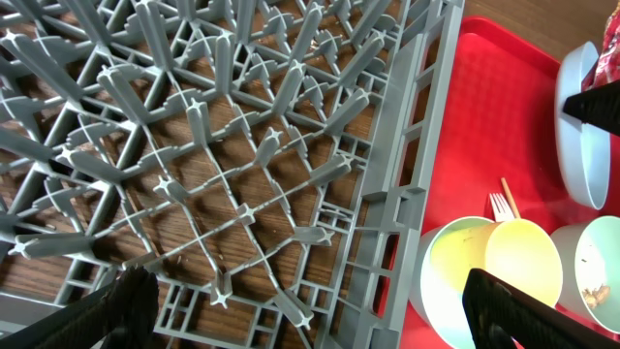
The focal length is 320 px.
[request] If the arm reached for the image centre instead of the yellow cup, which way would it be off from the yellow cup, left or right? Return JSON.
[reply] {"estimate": "left"}
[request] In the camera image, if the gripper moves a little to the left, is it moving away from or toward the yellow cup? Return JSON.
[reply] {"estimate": "away from"}
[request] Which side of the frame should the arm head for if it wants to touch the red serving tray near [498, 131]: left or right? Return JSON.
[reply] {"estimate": "right"}
